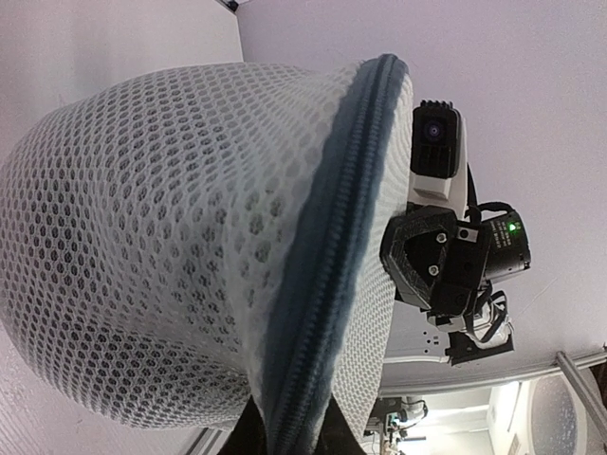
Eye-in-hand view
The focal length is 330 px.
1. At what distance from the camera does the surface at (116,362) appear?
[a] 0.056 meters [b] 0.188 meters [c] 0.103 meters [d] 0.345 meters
c
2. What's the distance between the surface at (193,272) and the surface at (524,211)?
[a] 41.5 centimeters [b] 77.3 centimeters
b
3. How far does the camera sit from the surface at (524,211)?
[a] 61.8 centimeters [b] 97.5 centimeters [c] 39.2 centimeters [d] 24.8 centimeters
a
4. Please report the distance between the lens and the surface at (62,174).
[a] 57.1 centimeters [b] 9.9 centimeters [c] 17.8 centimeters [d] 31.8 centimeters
b
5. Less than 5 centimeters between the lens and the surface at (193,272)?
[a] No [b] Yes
a
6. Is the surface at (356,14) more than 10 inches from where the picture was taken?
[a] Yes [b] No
a
